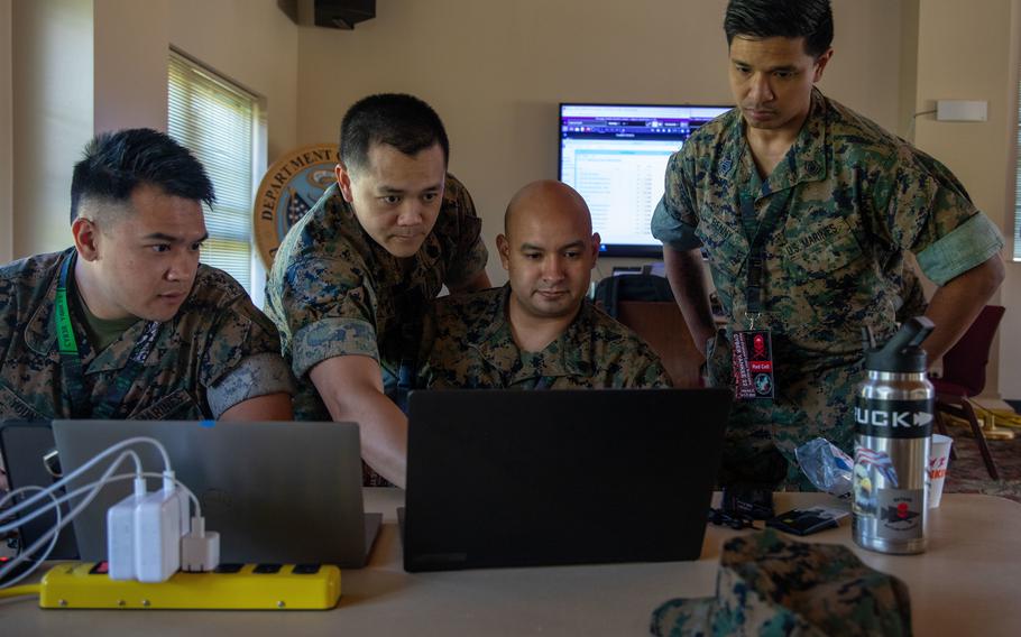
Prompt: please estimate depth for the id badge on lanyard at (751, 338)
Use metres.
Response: approx. 2.31m

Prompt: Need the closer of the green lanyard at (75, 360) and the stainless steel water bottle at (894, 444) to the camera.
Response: the stainless steel water bottle

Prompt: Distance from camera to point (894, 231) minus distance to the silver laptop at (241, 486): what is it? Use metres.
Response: approx. 0.70m

